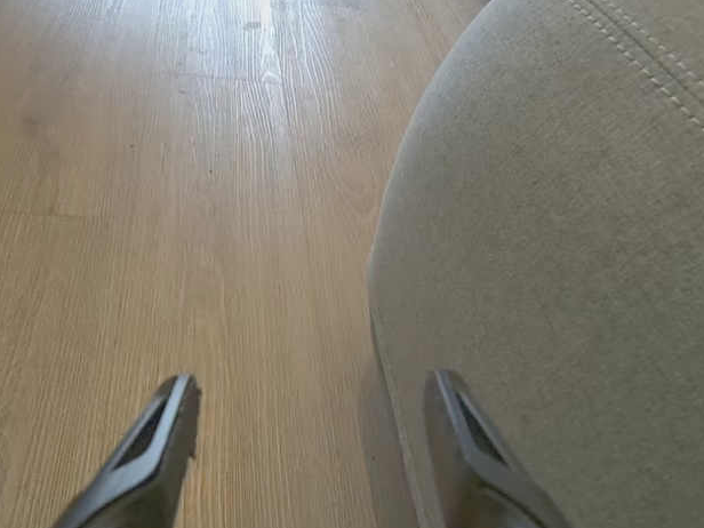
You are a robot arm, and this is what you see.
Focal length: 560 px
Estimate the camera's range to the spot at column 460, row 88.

11 in.

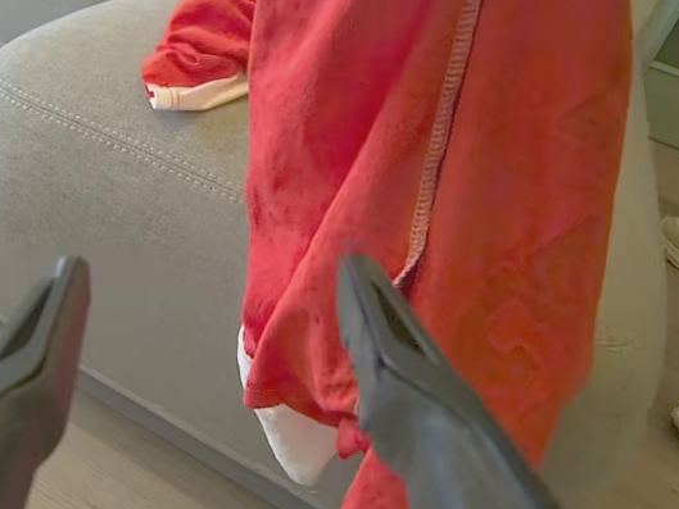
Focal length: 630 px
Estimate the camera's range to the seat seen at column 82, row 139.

17 in.

